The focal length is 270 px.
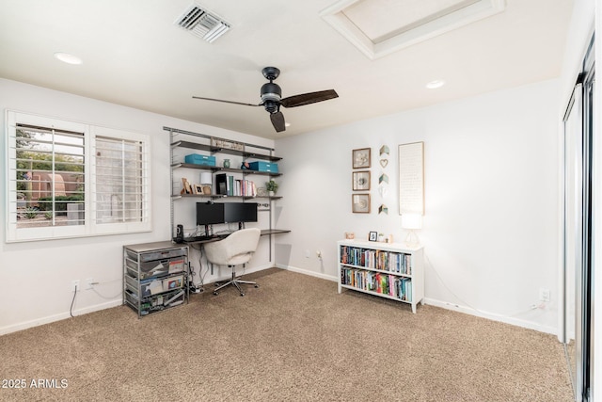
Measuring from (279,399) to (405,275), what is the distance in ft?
6.61

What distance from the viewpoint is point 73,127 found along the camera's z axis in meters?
3.00

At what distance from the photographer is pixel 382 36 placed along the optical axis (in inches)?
84.0

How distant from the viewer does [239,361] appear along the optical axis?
217 cm

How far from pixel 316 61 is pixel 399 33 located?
0.67m

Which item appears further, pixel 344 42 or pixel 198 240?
pixel 198 240

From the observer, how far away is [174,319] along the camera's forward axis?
2951 mm

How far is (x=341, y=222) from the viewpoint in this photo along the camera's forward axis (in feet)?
14.1

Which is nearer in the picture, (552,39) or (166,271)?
(552,39)

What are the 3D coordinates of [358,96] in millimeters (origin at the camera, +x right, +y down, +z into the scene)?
(659, -1190, 3102)

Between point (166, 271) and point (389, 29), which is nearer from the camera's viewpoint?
point (389, 29)

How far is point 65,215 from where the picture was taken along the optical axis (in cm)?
294

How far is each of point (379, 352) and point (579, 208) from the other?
178 centimetres

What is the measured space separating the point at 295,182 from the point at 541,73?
3429mm

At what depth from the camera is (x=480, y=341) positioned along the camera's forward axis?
2.47 meters

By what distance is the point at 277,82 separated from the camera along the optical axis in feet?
8.82

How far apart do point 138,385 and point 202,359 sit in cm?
46

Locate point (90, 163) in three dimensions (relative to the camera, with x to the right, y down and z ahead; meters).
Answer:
(-2.39, -0.43, 3.10)

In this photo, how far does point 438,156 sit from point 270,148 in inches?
118

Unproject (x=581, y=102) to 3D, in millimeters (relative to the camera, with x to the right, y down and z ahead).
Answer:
(1725, -607, 1672)

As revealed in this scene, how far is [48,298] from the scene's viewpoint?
2875 millimetres
